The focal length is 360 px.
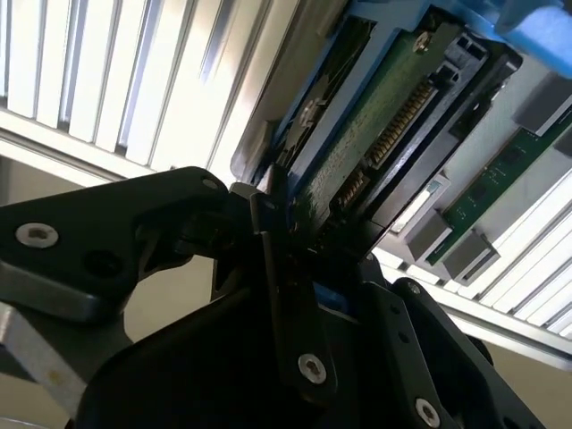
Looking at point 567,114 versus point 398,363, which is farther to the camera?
point 567,114

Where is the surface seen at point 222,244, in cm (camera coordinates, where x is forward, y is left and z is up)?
(10.9, 1.9, -1.0)

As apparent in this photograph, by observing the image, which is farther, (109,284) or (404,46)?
(404,46)

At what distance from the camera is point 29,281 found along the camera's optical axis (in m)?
0.060

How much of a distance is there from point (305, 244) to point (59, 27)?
0.222m

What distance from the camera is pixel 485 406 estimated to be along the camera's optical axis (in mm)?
81

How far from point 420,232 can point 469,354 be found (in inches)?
7.33

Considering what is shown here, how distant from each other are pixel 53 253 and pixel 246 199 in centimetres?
6.5

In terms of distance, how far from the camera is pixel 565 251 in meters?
0.281

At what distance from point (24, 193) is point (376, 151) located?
0.314 m

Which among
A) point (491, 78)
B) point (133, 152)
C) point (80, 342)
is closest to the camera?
point (80, 342)

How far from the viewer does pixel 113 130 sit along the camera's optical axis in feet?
0.839

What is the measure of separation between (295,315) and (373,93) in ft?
0.240

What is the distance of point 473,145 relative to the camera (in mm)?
235

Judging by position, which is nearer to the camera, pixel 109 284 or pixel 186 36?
pixel 109 284

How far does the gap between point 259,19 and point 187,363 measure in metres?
0.205

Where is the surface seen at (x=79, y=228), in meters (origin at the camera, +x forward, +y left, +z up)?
(0.073, 0.043, -0.003)

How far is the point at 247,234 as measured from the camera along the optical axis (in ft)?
0.360

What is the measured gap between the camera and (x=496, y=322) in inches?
13.11

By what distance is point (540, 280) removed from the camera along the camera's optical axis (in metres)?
0.299

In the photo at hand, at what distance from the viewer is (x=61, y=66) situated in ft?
0.770

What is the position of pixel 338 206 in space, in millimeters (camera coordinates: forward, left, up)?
(114, -17, 2)

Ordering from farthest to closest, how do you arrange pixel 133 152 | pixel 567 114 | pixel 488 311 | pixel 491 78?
pixel 488 311
pixel 133 152
pixel 567 114
pixel 491 78
